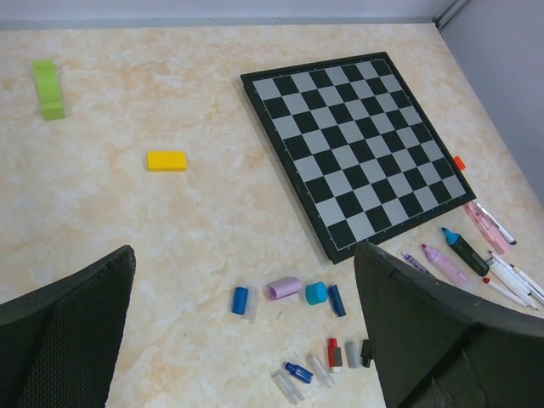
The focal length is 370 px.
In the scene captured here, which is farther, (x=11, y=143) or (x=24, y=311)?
(x=11, y=143)

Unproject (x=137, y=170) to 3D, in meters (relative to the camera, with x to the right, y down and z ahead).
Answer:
(-0.177, -0.044, 0.471)

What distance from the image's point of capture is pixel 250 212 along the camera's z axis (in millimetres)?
507

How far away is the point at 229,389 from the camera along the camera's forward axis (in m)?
0.415

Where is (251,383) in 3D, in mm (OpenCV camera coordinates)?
(-25, 210, 425)

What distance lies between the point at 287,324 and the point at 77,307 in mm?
403

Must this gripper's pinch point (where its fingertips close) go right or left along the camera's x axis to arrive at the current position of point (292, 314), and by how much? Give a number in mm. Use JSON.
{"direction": "right", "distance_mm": 36}

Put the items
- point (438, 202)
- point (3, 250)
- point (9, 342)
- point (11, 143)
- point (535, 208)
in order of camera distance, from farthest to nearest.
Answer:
point (535, 208), point (438, 202), point (11, 143), point (3, 250), point (9, 342)

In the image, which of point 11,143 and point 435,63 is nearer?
point 11,143

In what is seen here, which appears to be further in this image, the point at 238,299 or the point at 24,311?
the point at 238,299

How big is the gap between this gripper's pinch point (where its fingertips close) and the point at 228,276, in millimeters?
325

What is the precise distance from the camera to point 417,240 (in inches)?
23.33

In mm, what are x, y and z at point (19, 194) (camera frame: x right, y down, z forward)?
(-295, -11, 408)

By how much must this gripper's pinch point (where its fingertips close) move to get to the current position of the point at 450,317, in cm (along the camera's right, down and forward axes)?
(5.0, 0.6, -6.5)

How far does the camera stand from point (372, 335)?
130 millimetres

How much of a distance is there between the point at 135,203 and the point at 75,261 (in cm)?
9.8

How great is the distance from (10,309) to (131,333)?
35.6 cm

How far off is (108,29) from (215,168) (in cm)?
27.4

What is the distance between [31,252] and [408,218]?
51.2cm

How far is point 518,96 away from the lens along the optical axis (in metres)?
0.791

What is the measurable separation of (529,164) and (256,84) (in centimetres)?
58.3

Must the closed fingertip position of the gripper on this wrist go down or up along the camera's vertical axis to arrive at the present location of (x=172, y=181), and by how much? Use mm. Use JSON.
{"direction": "up", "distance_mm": 49}

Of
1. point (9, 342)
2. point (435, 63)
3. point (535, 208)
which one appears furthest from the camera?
point (435, 63)

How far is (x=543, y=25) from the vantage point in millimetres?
730

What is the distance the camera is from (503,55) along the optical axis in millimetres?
799

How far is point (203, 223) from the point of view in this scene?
0.477 meters

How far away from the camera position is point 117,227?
17.14 inches
